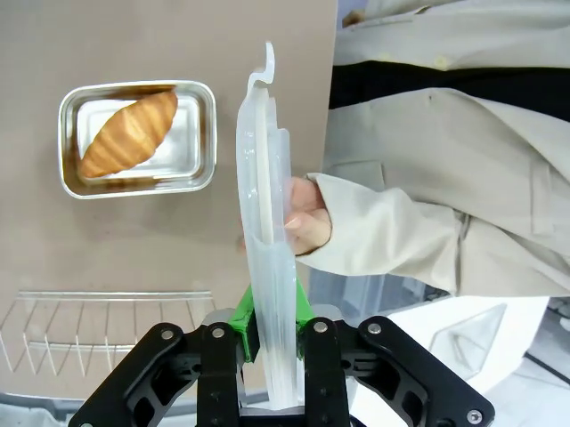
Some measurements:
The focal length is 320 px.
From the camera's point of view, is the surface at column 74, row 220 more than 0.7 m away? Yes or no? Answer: No.
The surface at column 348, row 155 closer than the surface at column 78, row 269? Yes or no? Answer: No.
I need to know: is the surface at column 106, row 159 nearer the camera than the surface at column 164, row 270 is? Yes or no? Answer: Yes.
